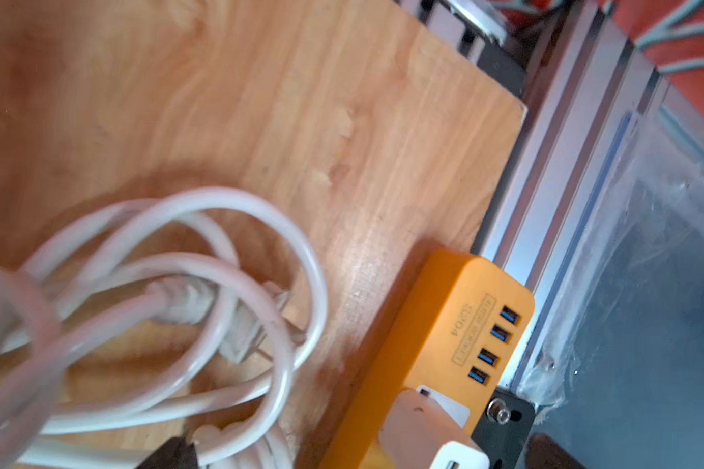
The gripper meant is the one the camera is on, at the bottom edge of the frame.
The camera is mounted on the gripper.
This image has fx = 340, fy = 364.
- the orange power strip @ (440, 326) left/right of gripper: right
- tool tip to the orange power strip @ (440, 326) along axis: 0.062 m
